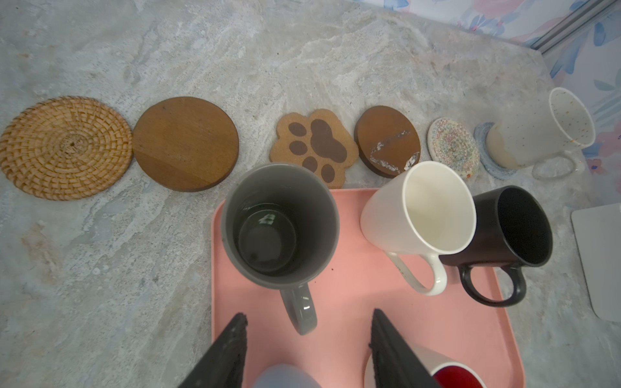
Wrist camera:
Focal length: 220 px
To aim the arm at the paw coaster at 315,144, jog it 0.013 m right and 0.015 m up.
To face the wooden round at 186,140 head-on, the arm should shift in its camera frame up.
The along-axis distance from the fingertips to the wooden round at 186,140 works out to 0.181 m.
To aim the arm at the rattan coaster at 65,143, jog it 0.240 m left and 0.035 m up.
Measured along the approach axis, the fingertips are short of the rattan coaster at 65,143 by 0.155 m.
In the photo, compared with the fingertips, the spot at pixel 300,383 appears lower.
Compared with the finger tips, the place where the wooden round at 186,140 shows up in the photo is higher.
